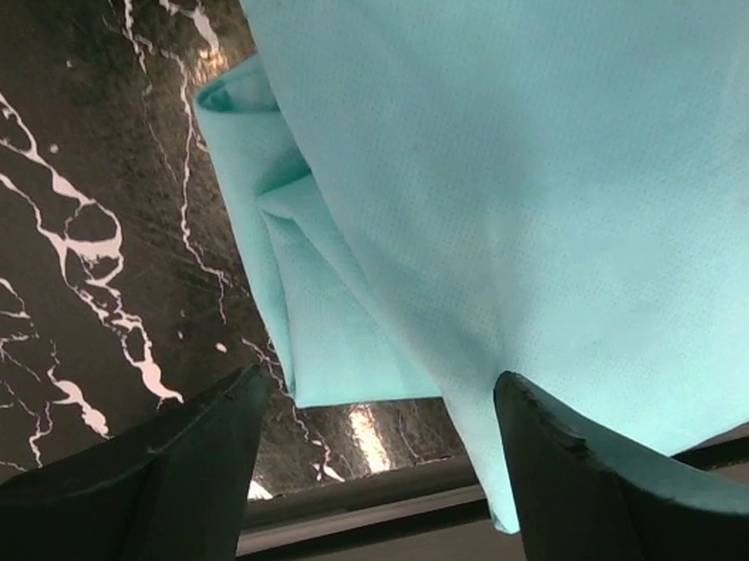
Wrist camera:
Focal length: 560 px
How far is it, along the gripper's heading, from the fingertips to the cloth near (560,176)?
Around 2.5 centimeters forward.
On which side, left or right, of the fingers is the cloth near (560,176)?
Right, I think.
